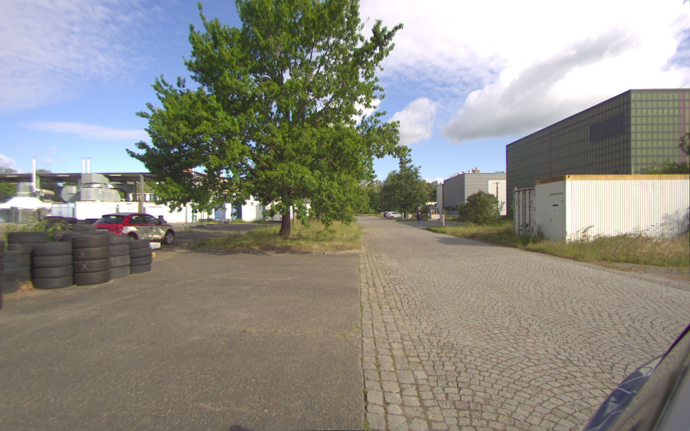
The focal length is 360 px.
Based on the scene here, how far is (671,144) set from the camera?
27.1 m

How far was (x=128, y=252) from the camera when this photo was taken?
8.53m

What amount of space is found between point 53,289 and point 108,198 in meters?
52.9

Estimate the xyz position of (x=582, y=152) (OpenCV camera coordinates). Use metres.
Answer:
(22.76, -5.34, 33.56)

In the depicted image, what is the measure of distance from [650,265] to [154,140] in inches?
652

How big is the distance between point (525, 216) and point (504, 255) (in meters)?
7.00

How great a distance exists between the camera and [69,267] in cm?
735

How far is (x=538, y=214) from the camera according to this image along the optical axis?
16.2 meters

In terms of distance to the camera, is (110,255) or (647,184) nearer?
(110,255)

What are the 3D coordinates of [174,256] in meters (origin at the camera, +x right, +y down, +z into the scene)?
(-5.65, 1.49, 12.14)

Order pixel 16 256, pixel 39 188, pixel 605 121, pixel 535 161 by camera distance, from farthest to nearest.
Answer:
1. pixel 39 188
2. pixel 535 161
3. pixel 605 121
4. pixel 16 256

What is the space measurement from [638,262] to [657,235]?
4.07m

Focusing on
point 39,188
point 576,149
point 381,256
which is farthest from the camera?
point 39,188

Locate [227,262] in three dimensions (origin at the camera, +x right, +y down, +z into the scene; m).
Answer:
(-3.33, 1.45, 10.52)

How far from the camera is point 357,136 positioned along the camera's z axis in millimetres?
14116

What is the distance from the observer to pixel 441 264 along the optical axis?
1030cm

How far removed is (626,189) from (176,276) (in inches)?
625

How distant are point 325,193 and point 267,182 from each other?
2.00 m

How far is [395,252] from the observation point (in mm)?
13664

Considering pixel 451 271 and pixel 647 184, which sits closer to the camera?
pixel 451 271

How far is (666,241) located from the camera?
11019 millimetres

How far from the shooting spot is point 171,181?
40.5ft
